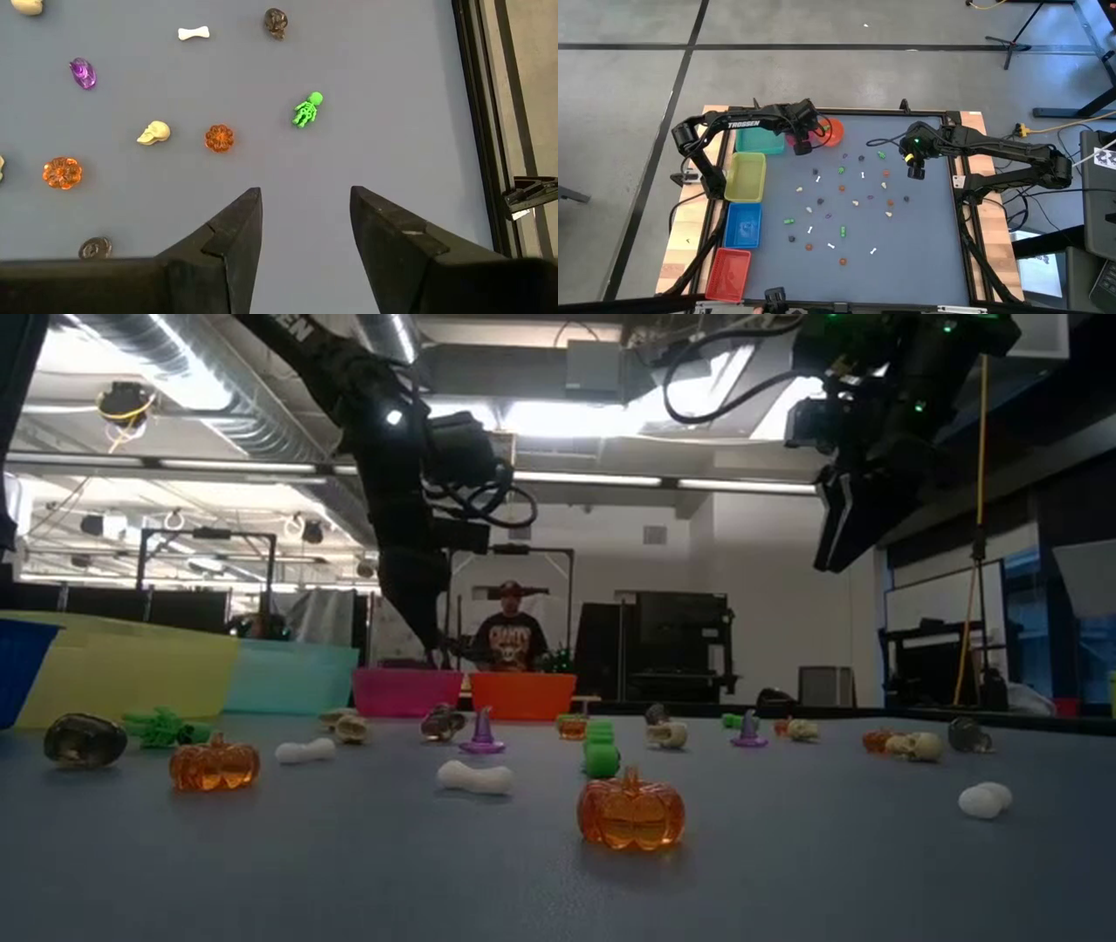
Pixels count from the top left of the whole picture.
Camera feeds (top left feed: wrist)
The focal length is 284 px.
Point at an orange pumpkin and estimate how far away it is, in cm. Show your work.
Pixel: (219, 137)
Opposite edges: (205, 137), (233, 137)
Size in pixels = 233 - 205 = 28 px
Actual size ≈ 2.3 cm
Depth = focal length * actual size / size in pixels = 284 * 2.3 / 28 = 23.3 cm
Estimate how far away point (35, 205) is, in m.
0.203
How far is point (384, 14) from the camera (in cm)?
28.3
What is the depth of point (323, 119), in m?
0.261
